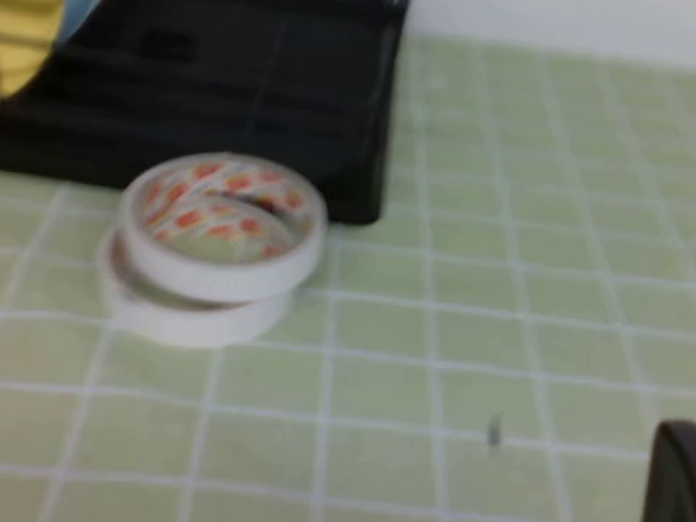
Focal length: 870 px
Are the camera and point (528, 304) separated by more than 60cm? (Y/N)
N

Estimate the camera's range to point (376, 314). Tell me briefly.
About 42.7cm.

What's the depth of point (569, 457) in this frame? Tell me briefly.
Somewhere near 37.7cm.

How much is the distance from point (77, 279) to point (376, 314)? Tell me briefly.
Somewhere around 14.2cm.

Who's closer to the camera, point (125, 281) or point (48, 165)? Tell me briefly.
Point (125, 281) is closer.

